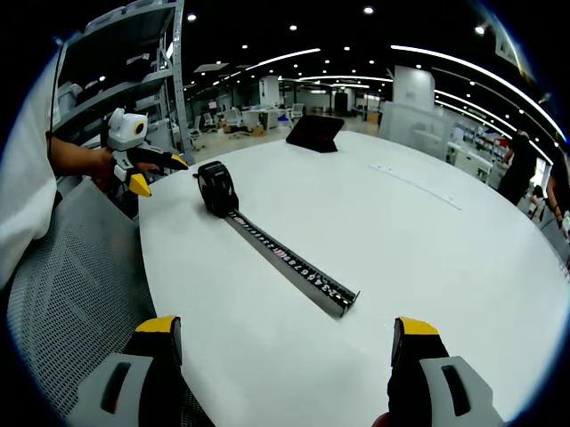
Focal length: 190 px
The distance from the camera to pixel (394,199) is 32.6 cm.
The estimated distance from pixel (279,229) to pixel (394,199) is 23.7 cm.
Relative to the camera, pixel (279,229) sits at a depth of 26.7 cm.
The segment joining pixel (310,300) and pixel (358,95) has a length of 670.6 cm.
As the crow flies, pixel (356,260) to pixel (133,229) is 41.8 cm.
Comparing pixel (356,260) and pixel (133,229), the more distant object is pixel (133,229).
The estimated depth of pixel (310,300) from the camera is 18.1 cm.
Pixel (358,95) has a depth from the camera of 477.8 cm.
